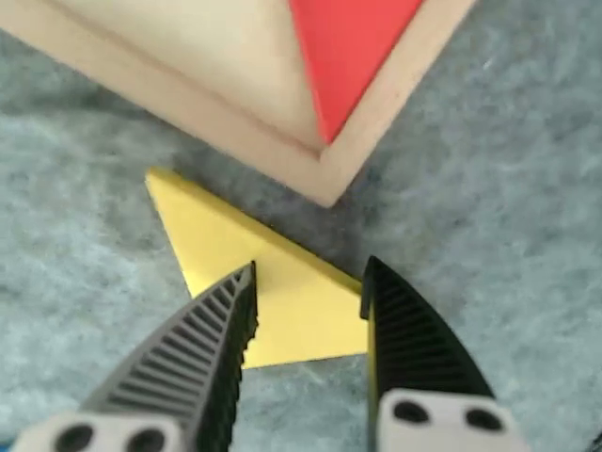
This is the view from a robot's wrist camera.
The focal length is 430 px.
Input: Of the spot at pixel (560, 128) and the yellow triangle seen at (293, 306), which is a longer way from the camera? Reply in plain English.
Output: Looks like the yellow triangle seen at (293, 306).
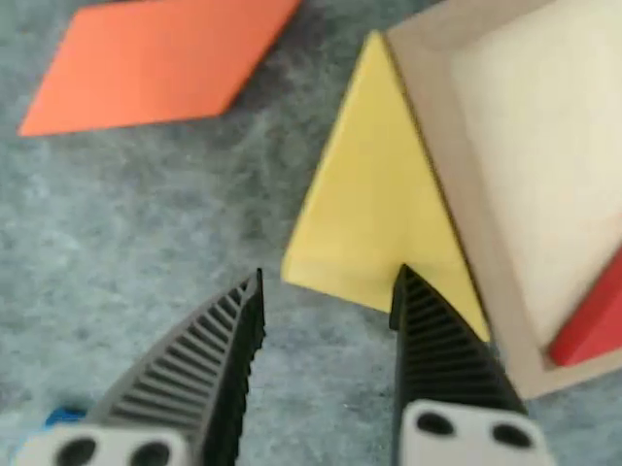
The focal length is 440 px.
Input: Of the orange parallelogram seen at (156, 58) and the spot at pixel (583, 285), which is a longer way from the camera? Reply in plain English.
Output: Looks like the spot at pixel (583, 285).
